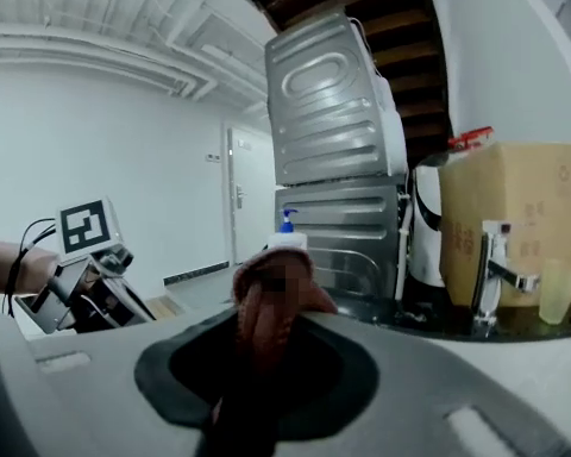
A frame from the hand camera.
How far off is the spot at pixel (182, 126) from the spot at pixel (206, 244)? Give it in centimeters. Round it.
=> 151 cm.
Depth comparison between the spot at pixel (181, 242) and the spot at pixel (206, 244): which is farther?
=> The spot at pixel (206, 244).
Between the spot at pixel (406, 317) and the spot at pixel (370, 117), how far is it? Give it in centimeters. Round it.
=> 62 cm.
